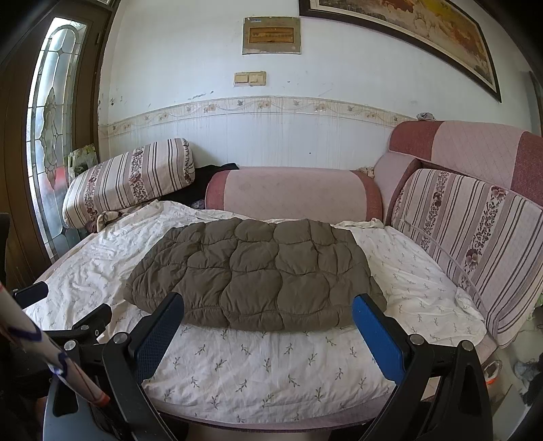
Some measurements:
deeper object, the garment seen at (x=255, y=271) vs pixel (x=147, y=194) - pixel (x=147, y=194)
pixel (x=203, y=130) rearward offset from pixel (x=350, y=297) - 67.1 centimeters
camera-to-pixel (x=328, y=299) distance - 36.4 centimeters
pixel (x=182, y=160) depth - 84.5 centimeters
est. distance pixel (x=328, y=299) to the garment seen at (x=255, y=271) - 15.2 centimeters
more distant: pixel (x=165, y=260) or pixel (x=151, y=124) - pixel (x=151, y=124)
